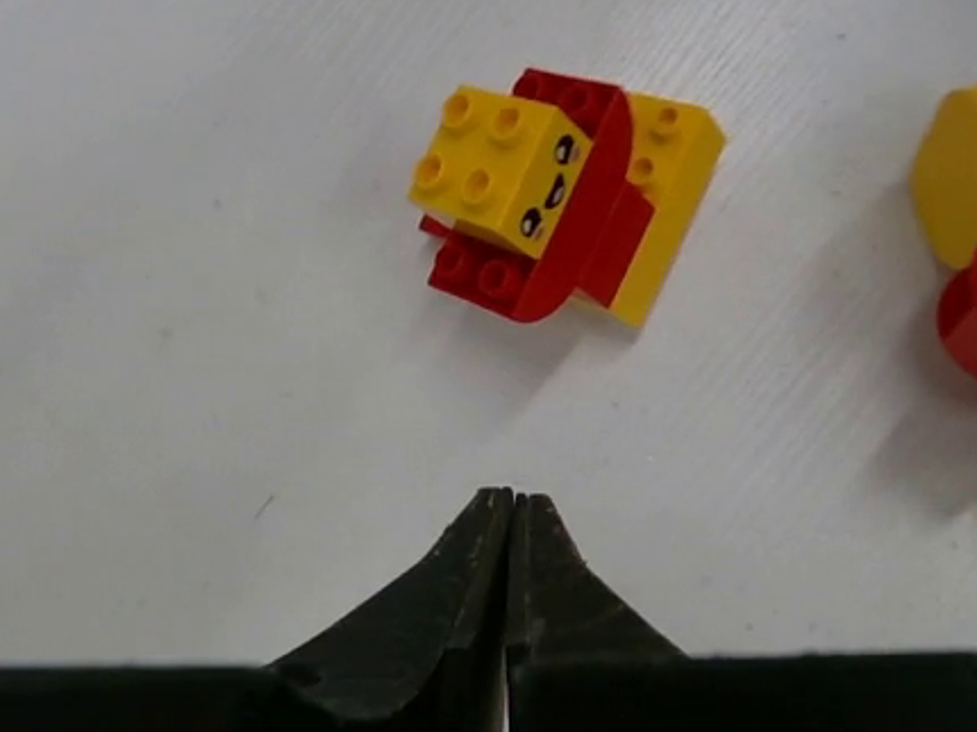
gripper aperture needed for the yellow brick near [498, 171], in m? 0.036
